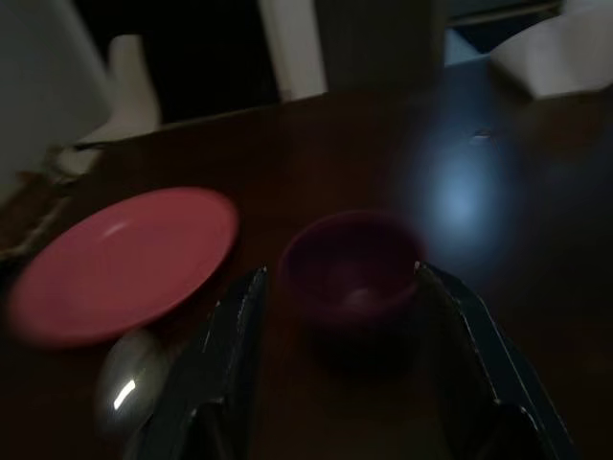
Input: Pick the nearer of the surface at (508, 378) and the surface at (589, 46).
Output: The surface at (508, 378) is closest.
Input: depth of the surface at (514, 387)
In metres, please.
Output: It's about 0.07 meters away.
Input: What distance is the surface at (215, 434) from the camera at, in metres?
Output: 0.06 meters, roughly.
Input: Please report the distance between the lens and the surface at (82, 256). In metres, please.
Output: Approximately 0.42 meters.
Input: Depth estimate for the surface at (166, 208), please. In metres, please.
Output: Roughly 0.46 meters from the viewpoint.
Input: Please estimate how far the surface at (111, 247) lies from the surface at (166, 208). In metres, please.
Output: Roughly 0.07 meters.
Input: Estimate the camera's range to the surface at (111, 247). In metres, please.
Output: Looks like 0.43 meters.
Input: Let me check the distance from the surface at (508, 378) to the surface at (589, 46). In metres, please.
Output: About 0.56 meters, straight-line.
